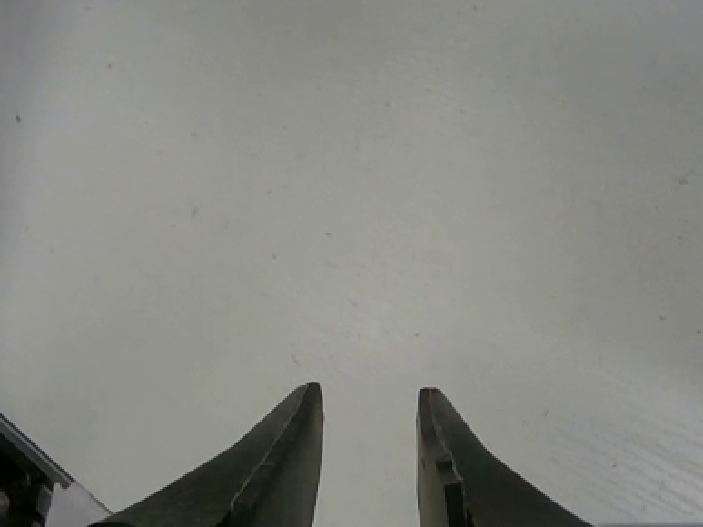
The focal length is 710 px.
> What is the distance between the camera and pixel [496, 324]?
Around 30.8 centimetres.
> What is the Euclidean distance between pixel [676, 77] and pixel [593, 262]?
Looks like 7.7 centimetres.
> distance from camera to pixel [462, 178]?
Maybe 32.2 centimetres.
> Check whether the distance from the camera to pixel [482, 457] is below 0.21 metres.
Yes.
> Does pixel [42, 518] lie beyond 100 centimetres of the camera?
No.
